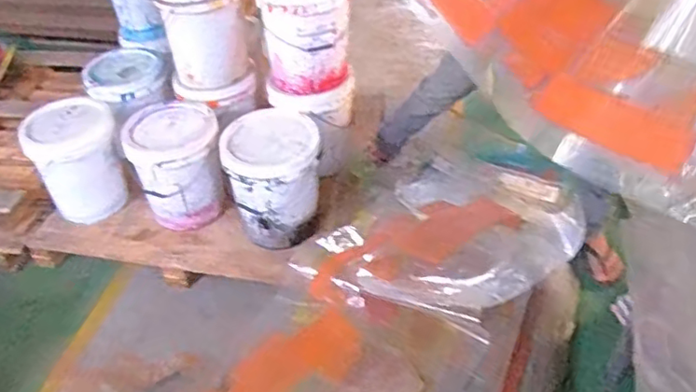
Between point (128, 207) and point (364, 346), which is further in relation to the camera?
point (128, 207)

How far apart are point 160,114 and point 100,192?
1.233 feet

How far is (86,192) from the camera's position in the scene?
1.907 m

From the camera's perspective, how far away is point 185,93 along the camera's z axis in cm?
195.7

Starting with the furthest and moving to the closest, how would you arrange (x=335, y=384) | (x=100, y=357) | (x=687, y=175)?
(x=100, y=357) → (x=335, y=384) → (x=687, y=175)

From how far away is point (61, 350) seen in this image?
1.819 m

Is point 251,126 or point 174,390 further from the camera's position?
point 251,126

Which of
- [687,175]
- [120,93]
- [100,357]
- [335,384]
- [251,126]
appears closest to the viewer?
[687,175]

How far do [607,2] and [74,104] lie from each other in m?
1.605

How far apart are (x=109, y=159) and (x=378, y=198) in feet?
3.018

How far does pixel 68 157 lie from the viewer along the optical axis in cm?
182.5

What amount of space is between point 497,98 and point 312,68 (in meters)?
0.639

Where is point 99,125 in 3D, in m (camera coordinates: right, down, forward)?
(-0.836, -0.237, 1.855)

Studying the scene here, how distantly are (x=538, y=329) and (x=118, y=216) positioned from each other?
138.1 cm

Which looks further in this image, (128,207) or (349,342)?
(128,207)

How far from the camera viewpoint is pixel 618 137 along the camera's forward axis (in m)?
1.099

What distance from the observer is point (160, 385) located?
5.213 ft

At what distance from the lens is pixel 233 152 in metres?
1.689

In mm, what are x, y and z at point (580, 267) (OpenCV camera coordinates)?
(714, 220, 1931)

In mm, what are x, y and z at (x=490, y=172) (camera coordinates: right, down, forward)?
(518, -91, 2248)

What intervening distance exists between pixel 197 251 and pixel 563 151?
1203 millimetres

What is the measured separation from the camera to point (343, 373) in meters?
1.485

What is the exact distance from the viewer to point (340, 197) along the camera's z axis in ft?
6.580
